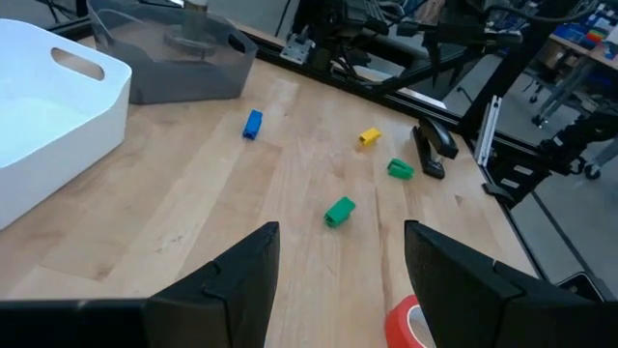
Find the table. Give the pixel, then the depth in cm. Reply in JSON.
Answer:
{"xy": [338, 280], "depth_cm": 30.0}

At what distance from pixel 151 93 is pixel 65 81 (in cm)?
8.9

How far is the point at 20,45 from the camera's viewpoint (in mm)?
309

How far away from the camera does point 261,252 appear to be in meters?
0.080

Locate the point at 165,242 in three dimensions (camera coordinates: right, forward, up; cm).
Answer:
(-12.7, 27.1, -5.7)

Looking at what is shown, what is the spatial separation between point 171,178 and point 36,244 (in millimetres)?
122

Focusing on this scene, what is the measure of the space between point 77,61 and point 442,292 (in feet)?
1.307

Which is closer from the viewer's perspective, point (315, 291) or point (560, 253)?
point (315, 291)

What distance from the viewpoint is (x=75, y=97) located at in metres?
0.339

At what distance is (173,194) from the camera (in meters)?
0.313

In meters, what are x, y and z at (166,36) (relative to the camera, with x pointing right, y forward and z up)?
(-0.257, 0.549, 0.249)

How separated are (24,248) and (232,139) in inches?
9.30

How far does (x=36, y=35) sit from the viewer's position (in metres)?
0.308

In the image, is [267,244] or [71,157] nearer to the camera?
[267,244]

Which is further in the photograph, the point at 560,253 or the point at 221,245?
the point at 560,253

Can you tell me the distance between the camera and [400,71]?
956mm

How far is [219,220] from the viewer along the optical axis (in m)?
0.307

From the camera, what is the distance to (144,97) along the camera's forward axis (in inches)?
15.63
